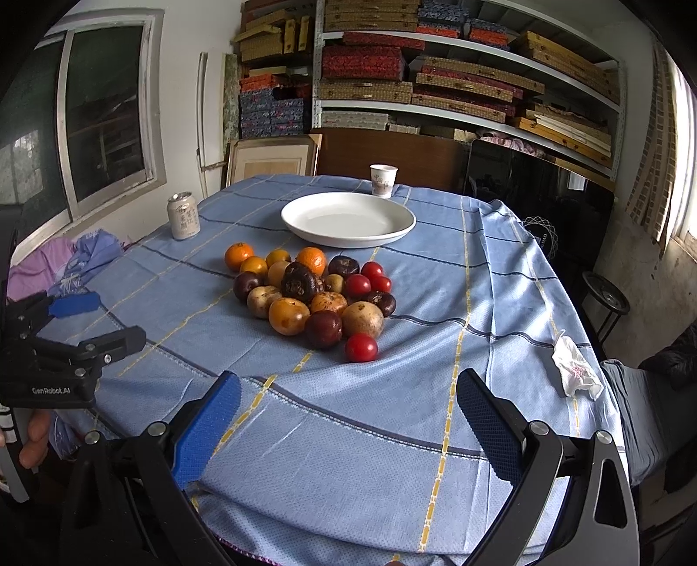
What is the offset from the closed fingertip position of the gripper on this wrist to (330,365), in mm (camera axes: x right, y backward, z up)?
(-20, -125, -30)

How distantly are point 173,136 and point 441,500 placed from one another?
1.810 meters

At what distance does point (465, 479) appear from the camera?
162 mm

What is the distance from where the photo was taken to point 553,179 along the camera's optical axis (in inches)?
40.83

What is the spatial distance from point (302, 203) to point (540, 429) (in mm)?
572

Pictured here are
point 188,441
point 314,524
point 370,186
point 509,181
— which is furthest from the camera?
point 509,181

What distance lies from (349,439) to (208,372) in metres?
0.142

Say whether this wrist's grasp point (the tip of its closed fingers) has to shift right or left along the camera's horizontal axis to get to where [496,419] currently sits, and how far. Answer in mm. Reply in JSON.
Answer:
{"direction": "right", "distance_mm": 48}

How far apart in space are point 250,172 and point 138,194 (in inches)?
29.39

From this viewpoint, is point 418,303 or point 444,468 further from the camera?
point 418,303

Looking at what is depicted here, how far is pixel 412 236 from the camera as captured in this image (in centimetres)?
50.6

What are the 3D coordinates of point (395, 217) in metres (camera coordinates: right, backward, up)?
(0.095, -0.541, 0.167)

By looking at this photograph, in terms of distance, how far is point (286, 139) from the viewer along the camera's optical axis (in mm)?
1437

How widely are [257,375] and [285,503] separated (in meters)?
0.122

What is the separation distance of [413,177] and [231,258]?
130.7 cm

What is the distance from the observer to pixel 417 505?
14.6 cm

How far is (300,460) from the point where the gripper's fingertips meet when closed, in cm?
9.9

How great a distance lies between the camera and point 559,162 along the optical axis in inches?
39.89

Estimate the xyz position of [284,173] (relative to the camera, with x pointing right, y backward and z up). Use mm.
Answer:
(-403, -1489, 761)

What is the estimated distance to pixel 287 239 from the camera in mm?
473

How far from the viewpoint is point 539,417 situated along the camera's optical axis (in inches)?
7.99

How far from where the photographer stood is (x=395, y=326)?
0.311 m

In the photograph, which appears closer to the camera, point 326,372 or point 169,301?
point 326,372

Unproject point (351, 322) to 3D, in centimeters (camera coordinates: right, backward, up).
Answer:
(0.1, -27.5, -2.6)

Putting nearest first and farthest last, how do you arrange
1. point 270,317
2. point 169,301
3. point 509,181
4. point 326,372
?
point 326,372
point 270,317
point 169,301
point 509,181

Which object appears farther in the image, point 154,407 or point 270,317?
point 270,317

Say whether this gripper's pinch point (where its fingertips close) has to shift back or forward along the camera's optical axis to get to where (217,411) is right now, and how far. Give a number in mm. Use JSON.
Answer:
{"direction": "back", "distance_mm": 46}
